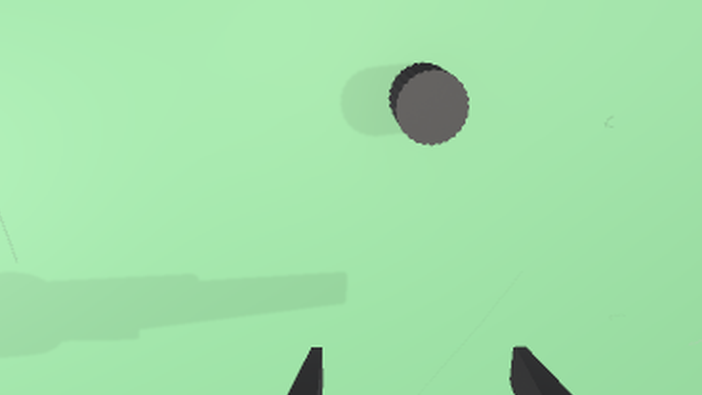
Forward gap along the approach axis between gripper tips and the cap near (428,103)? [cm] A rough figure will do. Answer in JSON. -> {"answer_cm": 3}
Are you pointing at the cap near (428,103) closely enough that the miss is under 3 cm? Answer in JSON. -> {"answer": false}
